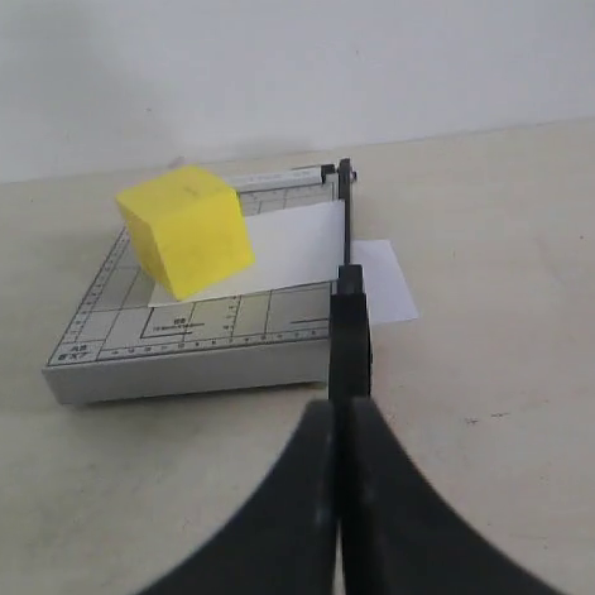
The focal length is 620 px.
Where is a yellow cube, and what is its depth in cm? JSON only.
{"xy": [187, 228], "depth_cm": 39.4}
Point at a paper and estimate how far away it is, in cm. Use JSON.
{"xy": [297, 243], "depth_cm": 45.4}
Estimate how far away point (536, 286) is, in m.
0.435
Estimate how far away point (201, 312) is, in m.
0.400
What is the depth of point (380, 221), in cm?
53.7
